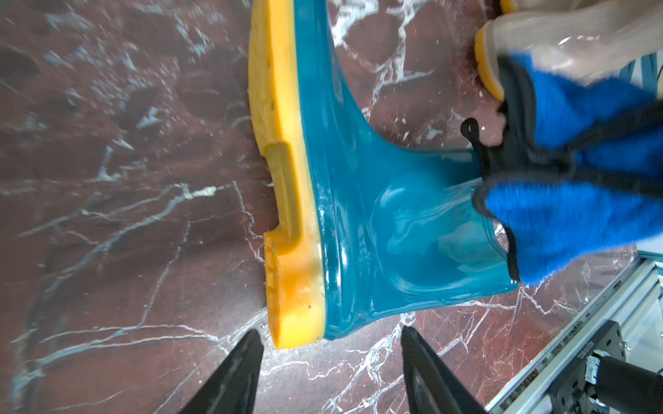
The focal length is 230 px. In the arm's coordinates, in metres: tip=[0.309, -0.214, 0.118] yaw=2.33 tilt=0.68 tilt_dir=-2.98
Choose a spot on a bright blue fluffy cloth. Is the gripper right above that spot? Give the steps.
Bright blue fluffy cloth: at (574, 199)
Spot straight below the gripper: (301, 306)
Gap right in the image ≈ 0.151 m
Gap up in the image ≈ 0.056 m
Image right, in the arm's axes = (cos(yaw), sin(yaw)) = (cos(2.33), sin(2.33)) = (-0.688, 0.725)
Image up, in the arm's axes = (-sin(yaw), cos(yaw)) = (-0.725, -0.688)
Move = gap right × image right + gap up × image up = 0.151 × (-0.688, 0.725) + 0.056 × (-0.725, -0.688) = (-0.144, 0.071) m
Target = tip + move = (0.309, -0.214) + (-0.144, 0.071) = (0.165, -0.143) m
Length of the move = √((-0.144)² + 0.071²) = 0.161 m
Lined up (within 0.02 m)? 0.161 ≥ 0.02, so no
